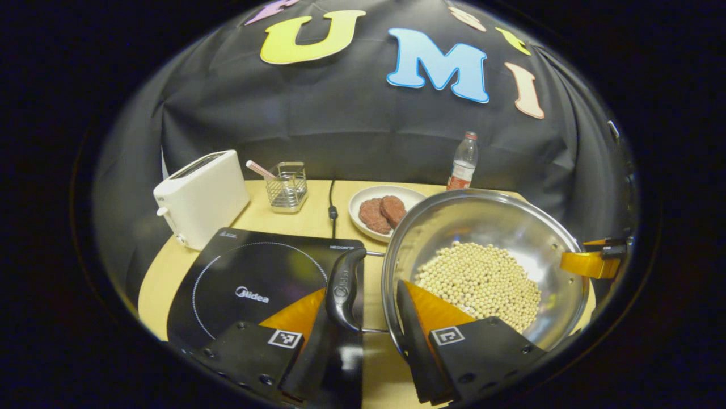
Work out whether the point at (397, 113) or the point at (316, 339) is the more distant one. Farther: the point at (397, 113)
please estimate depth for the point at (399, 100)
Answer in centimetres. Around 42.1 cm.
How far does the point at (511, 250) lie from the point of view of this shot? Answer in centimetres. 21.5 cm, roughly.
Of the point at (258, 191) and the point at (342, 296), which has the smaller depth? It looks like the point at (342, 296) is nearer.
